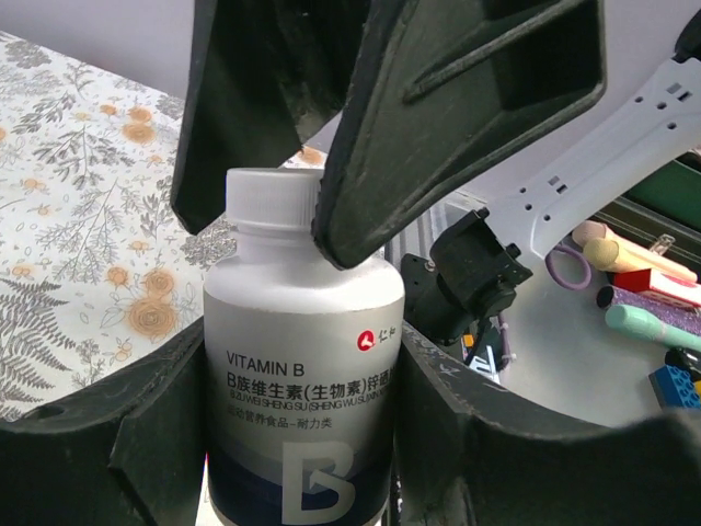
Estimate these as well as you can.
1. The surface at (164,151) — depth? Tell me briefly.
The depth is 576 millimetres.
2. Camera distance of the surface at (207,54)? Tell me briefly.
Around 133 millimetres.
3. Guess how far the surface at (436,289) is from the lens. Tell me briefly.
Depth: 512 millimetres.
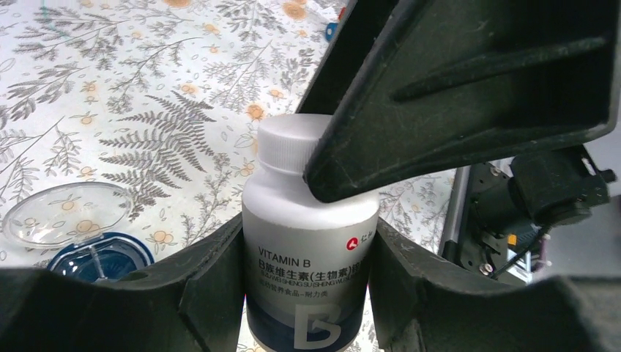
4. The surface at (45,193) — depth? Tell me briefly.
The depth is 264 millimetres.
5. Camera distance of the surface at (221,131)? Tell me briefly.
Around 356 millimetres.
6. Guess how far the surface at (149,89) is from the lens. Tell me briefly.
Depth: 348 millimetres.
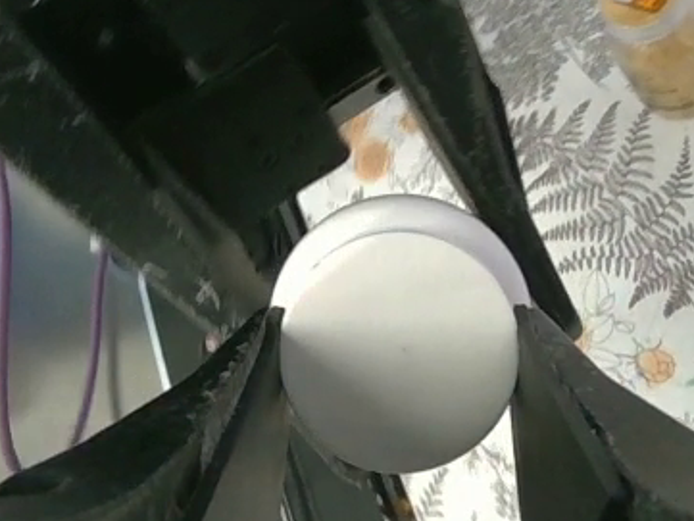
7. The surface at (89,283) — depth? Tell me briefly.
The depth is 669 millimetres.
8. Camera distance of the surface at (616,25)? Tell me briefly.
Around 373 millimetres.
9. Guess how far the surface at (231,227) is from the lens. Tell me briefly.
Depth: 221 millimetres.
